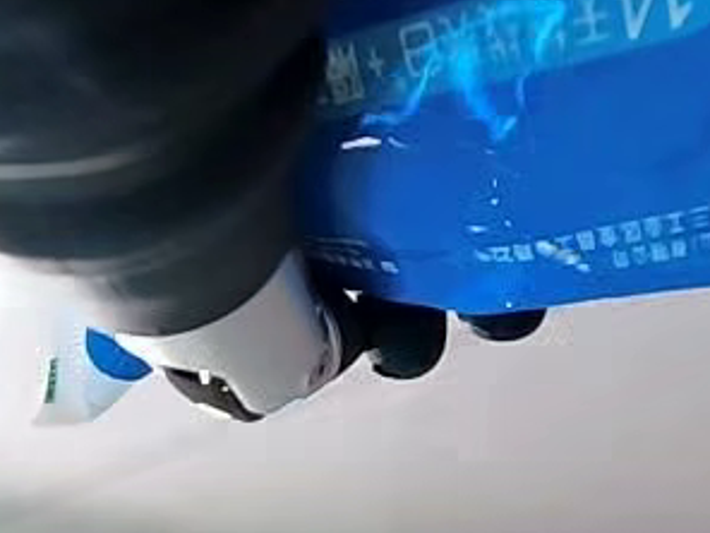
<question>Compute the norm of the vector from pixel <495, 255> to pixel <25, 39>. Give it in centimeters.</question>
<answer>6.3</answer>
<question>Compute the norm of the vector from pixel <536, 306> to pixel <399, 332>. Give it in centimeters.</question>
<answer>3.0</answer>
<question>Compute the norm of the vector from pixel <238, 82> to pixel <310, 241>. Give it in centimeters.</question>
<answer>3.9</answer>
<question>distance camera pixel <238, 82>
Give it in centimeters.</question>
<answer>7.4</answer>
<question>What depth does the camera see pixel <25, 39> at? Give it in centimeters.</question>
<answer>6.0</answer>
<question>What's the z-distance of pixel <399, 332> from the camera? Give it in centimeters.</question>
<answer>12.9</answer>
